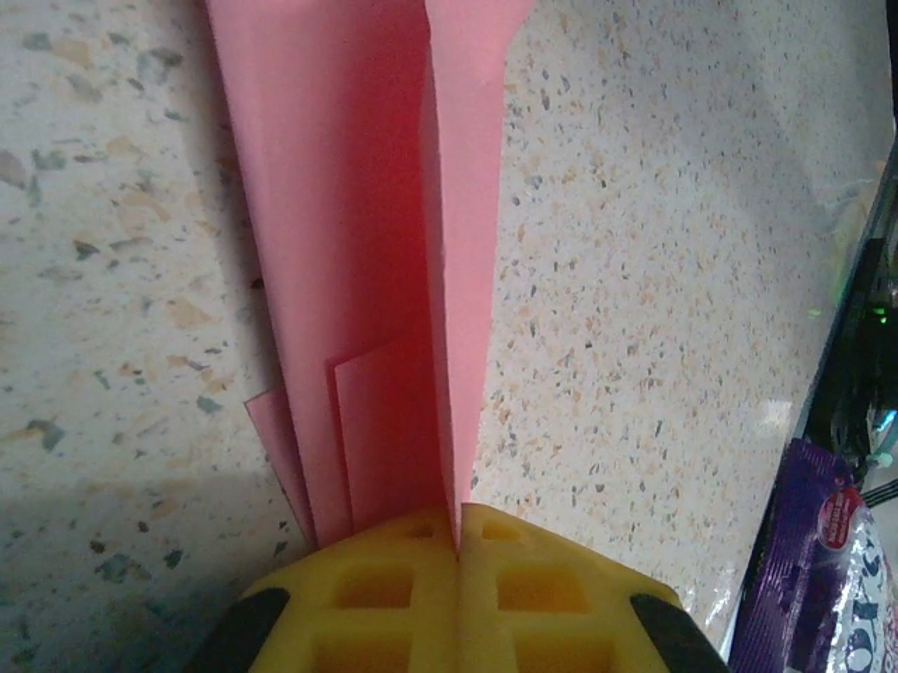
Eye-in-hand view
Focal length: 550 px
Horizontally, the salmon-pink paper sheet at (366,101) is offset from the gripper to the left.
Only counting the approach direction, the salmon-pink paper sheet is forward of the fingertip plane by 2.1cm.
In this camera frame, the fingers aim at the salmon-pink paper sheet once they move up.
